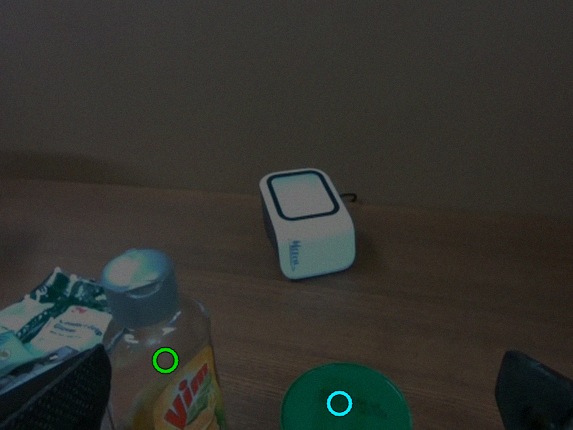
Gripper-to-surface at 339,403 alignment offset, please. right 1.8 centimetres / down 9.9 centimetres
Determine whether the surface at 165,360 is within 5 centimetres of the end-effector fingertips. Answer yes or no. no
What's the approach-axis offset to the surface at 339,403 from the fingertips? 7.7 centimetres
